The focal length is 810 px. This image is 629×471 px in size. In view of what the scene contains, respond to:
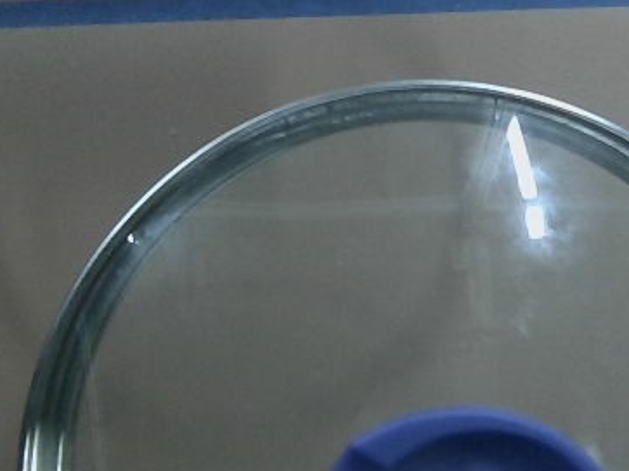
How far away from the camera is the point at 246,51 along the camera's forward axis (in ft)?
0.968

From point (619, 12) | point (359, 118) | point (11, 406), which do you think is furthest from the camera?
point (11, 406)

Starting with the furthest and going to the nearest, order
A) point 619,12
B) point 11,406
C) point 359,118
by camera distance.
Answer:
point 11,406
point 619,12
point 359,118

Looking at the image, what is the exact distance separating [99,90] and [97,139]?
0.70 inches

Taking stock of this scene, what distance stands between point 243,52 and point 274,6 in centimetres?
2.1

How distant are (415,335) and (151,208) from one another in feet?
0.316

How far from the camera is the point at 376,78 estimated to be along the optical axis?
0.963ft

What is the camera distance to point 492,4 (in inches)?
11.29

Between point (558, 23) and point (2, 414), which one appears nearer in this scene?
point (558, 23)

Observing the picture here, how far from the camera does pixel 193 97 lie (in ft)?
0.978

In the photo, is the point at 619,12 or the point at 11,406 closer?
the point at 619,12

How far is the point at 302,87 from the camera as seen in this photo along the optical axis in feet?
0.968

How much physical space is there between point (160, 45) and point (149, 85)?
1.5cm

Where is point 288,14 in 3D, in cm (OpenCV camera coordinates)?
(-1.0, -8.1, 29.2)

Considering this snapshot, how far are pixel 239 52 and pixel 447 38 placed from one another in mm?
77

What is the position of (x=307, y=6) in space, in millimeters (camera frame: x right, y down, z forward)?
(-3, -84, 291)

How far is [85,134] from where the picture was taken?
30.2cm

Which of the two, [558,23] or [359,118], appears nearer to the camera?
[359,118]

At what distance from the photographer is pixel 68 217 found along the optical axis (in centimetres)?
30.6

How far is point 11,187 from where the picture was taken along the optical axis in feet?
1.005

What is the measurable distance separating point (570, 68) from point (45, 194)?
0.199 metres

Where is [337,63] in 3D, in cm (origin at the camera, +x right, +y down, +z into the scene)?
(0.8, -6.3, 29.3)

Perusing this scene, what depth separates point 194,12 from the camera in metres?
0.295
